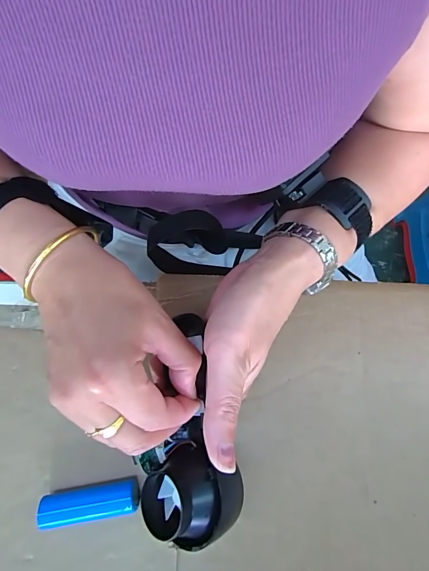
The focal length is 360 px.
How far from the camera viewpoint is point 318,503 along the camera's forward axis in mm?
290

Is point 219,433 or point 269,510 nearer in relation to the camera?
point 219,433

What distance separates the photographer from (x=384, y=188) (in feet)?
0.901

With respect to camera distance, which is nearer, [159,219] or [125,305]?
[125,305]

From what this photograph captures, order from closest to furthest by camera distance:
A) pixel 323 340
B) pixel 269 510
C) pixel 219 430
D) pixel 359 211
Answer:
1. pixel 219 430
2. pixel 359 211
3. pixel 269 510
4. pixel 323 340

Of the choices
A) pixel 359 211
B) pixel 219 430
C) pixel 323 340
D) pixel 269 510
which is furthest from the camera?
pixel 323 340

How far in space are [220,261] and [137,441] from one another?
0.694 feet

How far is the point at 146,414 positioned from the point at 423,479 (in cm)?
23.3

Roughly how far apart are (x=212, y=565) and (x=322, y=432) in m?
0.128

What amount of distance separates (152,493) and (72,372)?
0.117 m

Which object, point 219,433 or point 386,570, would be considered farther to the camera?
point 386,570

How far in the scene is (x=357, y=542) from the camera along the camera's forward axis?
28.9 cm

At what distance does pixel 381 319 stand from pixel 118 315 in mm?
237

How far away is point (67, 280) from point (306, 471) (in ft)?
0.764

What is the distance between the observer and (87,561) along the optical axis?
29.2 cm

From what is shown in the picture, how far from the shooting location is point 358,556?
288mm

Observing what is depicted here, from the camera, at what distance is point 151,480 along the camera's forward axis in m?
0.256

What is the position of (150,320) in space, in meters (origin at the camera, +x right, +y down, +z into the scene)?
(-0.041, 0.022, 0.228)

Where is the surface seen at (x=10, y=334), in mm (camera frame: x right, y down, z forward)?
(-186, 44, 327)

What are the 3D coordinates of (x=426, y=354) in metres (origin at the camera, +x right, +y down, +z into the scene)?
(0.183, 0.059, 0.317)

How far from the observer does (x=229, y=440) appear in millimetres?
215

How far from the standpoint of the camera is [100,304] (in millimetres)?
209

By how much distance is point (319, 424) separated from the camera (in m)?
0.304
